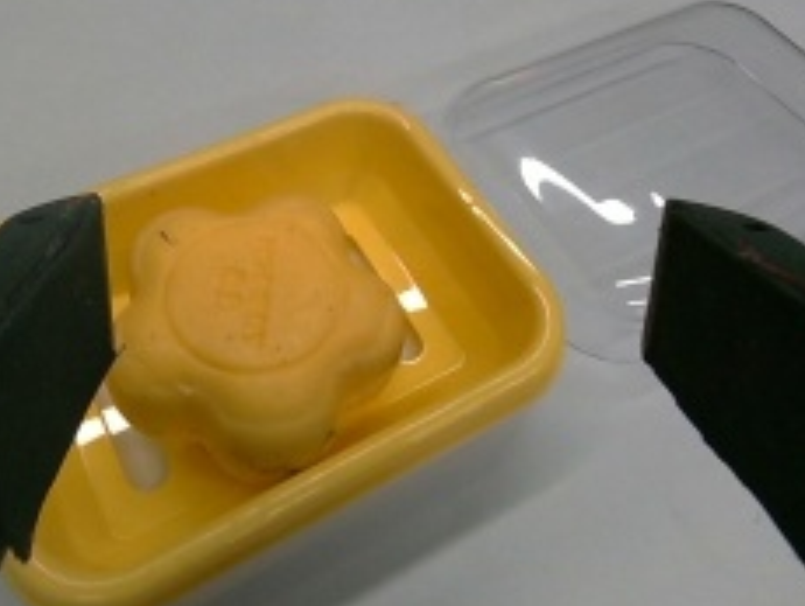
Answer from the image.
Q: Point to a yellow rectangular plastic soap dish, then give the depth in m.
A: (474, 253), 0.189 m
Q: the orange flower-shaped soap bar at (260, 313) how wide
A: The orange flower-shaped soap bar at (260, 313) has a width of 0.059 m.
